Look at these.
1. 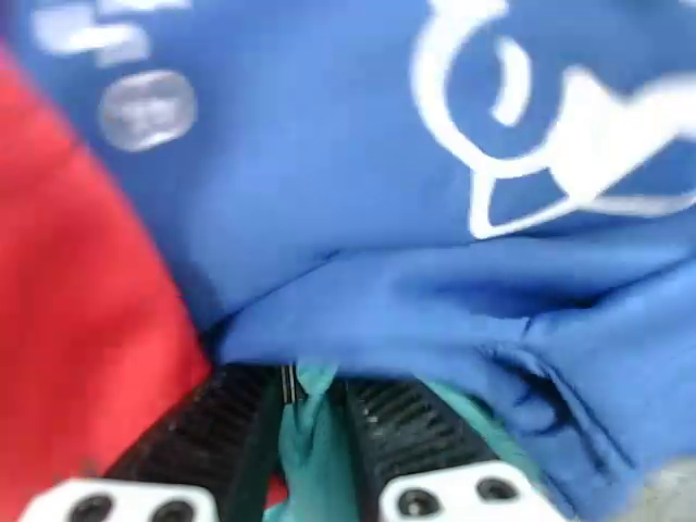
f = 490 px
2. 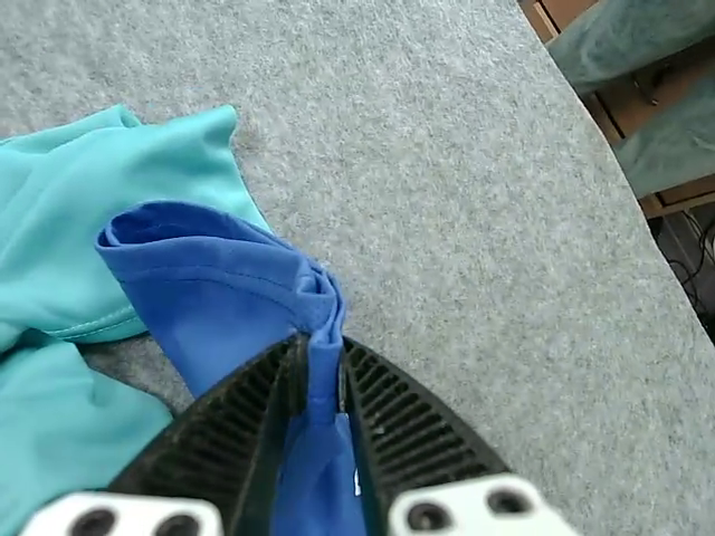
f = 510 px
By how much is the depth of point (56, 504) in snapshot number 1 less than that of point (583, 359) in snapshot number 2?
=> 242 mm.
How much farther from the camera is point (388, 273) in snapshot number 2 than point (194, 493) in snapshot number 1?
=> 208 mm.
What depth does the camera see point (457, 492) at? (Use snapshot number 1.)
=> 73 mm.
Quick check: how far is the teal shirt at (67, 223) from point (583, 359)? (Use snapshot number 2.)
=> 288 mm.
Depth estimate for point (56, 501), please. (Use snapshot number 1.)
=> 71 mm.
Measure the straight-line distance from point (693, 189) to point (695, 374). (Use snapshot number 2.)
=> 779 mm.
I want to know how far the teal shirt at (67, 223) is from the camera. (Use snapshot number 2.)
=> 206 mm.
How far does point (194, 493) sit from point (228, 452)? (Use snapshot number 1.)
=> 13 mm.
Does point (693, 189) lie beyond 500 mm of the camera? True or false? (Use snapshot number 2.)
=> True.
